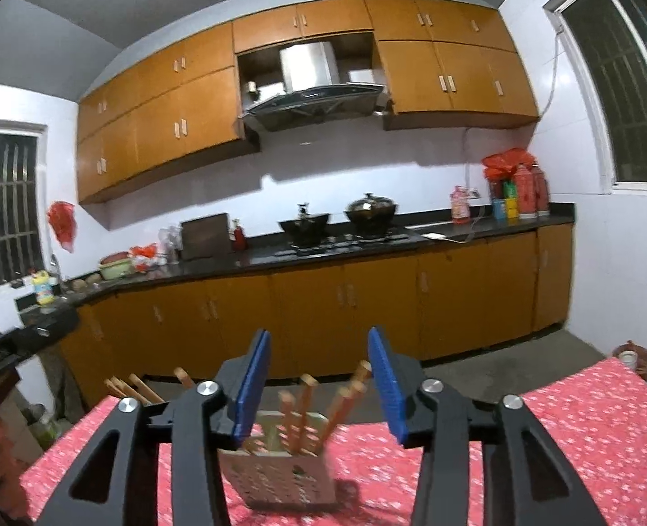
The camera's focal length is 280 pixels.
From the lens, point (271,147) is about 181.3 cm away.
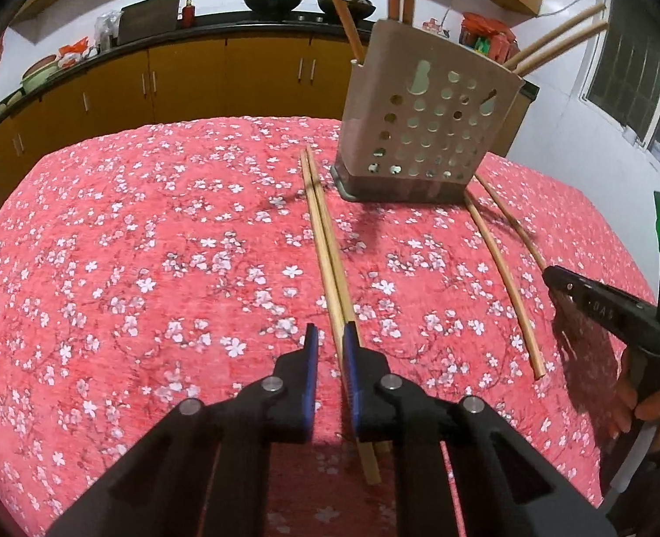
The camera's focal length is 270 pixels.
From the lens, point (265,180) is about 21.2 cm away.
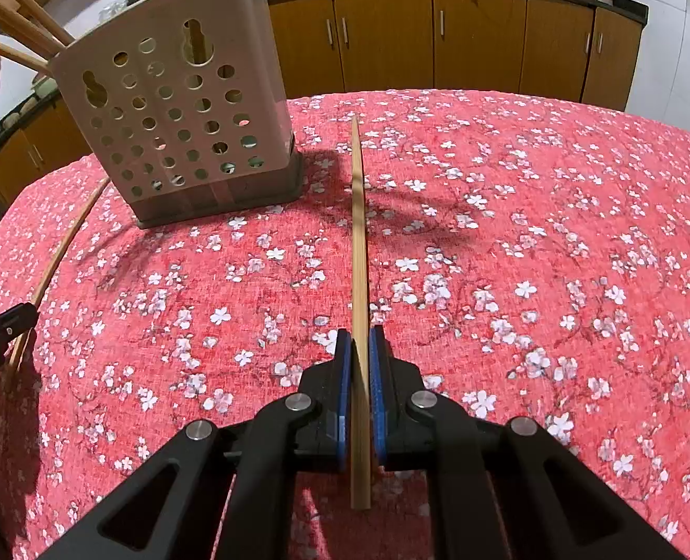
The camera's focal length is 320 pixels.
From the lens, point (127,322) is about 15.1 cm away.
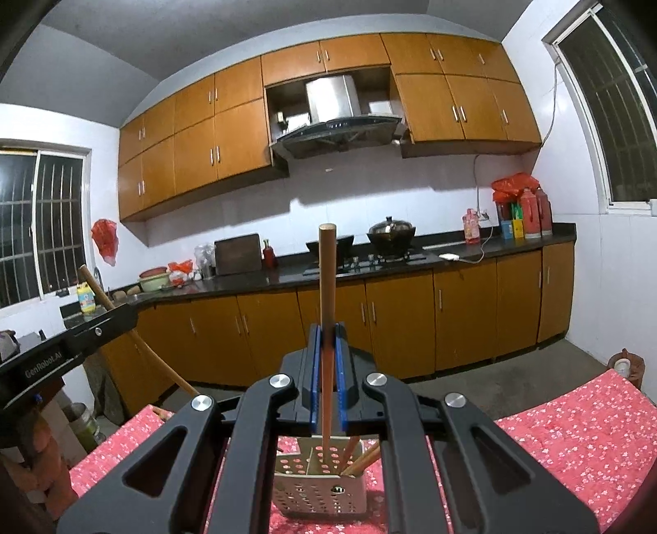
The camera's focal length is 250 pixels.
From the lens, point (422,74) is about 126.7 cm away.
